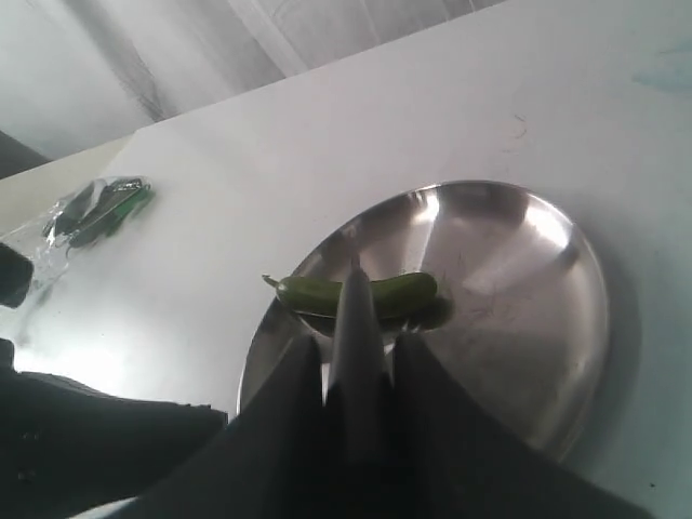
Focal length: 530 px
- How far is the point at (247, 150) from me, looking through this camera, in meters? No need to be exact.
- It's roughly 0.74 m from the lens.
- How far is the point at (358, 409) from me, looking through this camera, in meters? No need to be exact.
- It's roughly 0.09 m from the lens.
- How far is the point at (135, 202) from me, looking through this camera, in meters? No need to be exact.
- It's roughly 0.82 m from the lens.
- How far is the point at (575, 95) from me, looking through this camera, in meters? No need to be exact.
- It's roughly 0.44 m from the lens.
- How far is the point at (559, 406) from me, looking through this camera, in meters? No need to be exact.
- It's roughly 0.28 m from the lens.
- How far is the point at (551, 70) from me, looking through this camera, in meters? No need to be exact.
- It's roughly 0.48 m from the lens.
